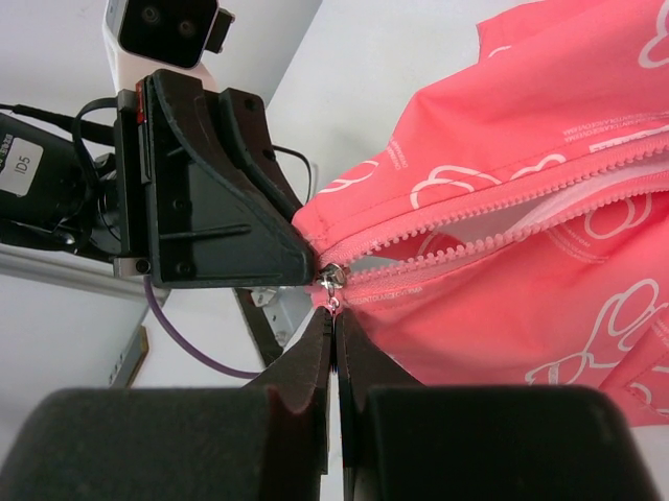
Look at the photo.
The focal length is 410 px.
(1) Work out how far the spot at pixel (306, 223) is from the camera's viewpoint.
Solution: about 0.160 m
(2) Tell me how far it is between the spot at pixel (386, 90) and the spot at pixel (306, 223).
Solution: about 0.313 m
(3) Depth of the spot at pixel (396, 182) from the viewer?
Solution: about 0.152 m
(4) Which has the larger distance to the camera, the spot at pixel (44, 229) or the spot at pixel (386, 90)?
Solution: the spot at pixel (386, 90)
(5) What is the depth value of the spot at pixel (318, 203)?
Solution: about 0.159 m
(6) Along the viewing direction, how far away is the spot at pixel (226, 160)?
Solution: about 0.181 m
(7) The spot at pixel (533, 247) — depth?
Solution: about 0.162 m
